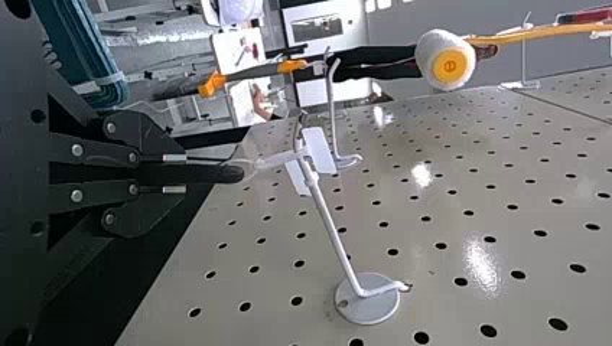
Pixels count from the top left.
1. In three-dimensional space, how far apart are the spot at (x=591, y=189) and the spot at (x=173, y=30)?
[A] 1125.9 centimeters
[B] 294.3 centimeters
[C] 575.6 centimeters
[B] 294.3 centimeters
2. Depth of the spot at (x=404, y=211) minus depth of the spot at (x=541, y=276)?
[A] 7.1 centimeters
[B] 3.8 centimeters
[A] 7.1 centimeters
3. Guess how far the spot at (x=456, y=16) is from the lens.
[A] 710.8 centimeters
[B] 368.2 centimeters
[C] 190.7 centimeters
[B] 368.2 centimeters
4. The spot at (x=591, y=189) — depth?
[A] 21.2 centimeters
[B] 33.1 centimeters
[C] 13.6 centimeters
[A] 21.2 centimeters
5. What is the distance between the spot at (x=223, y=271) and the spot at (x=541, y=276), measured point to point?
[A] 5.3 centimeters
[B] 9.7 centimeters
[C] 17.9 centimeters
[C] 17.9 centimeters
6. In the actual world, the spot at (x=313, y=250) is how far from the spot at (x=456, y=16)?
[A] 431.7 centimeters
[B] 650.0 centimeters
[A] 431.7 centimeters
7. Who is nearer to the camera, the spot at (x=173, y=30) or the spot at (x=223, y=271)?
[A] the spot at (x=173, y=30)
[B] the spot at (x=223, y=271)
[B] the spot at (x=223, y=271)
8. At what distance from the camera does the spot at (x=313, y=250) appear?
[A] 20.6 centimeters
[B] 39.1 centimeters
[A] 20.6 centimeters
